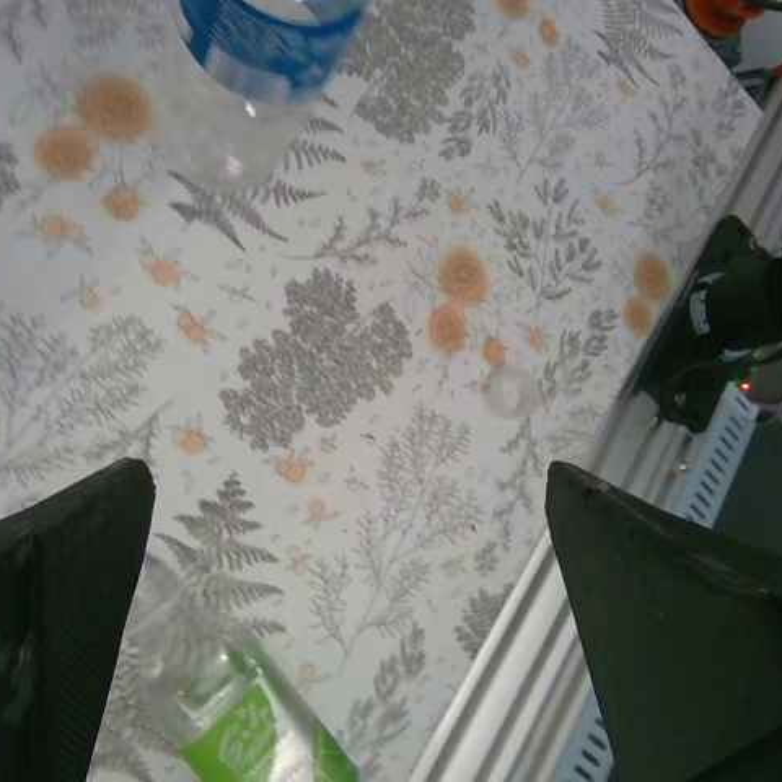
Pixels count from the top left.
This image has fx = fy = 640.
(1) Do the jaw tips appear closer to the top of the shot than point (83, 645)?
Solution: Yes.
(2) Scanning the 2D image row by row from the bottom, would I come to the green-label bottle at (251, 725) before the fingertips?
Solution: Yes.
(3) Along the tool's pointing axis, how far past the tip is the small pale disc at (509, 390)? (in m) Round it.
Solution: Around 0.20 metres forward.
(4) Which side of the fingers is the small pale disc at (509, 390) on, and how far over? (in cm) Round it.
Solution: That's 11 centimetres right.
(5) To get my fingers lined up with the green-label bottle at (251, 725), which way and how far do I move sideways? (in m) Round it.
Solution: Looks like 0.04 metres left.
